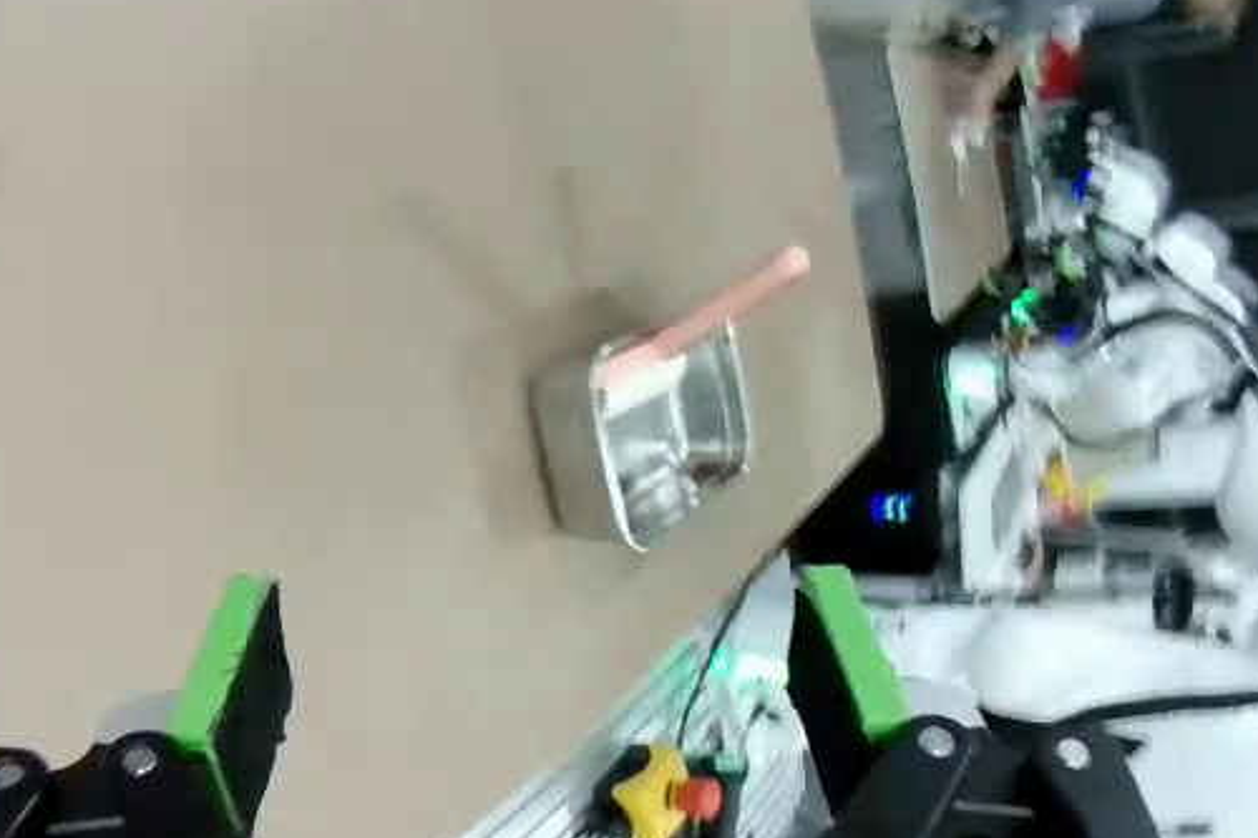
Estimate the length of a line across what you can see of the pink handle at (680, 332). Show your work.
True size ≈ 14.0 cm
Edges: (597, 384), (807, 254)
Apparent size = sqrt((807 - 597)^2 + (384 - 254)^2) = 247 px
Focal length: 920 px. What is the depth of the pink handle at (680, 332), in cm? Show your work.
Depth = focal length * true size / apparent size = 920 * 14.0 / 247 = 52.1 cm
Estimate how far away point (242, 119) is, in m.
0.405
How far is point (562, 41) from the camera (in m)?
0.609
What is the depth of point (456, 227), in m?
0.510
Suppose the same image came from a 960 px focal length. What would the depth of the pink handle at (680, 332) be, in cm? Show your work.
Depth = focal length * true size / apparent size = 960 * 14.0 / 247 = 54.4 cm
